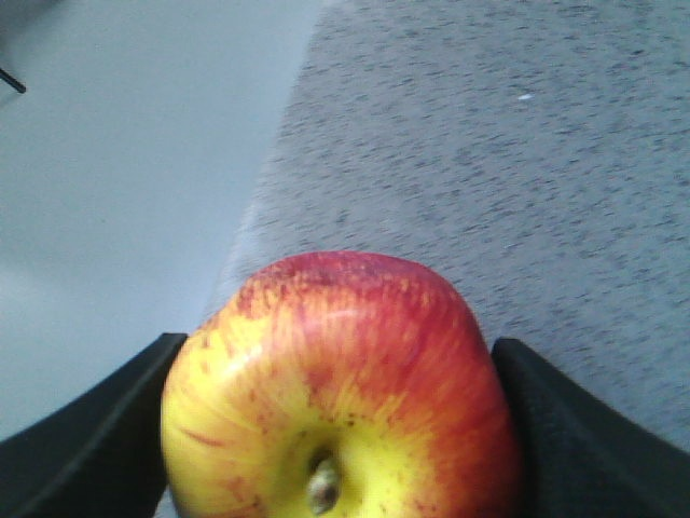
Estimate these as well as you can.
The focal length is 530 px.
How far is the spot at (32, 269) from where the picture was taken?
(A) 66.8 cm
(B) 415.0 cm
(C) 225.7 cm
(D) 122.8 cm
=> D
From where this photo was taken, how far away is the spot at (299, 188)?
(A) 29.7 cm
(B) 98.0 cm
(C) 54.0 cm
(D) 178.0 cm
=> A
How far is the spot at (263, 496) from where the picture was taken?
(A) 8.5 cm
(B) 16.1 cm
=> A
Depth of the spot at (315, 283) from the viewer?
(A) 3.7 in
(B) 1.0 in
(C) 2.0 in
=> A
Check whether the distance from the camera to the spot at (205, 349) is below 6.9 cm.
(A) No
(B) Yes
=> A
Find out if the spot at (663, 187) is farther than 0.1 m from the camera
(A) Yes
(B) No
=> A
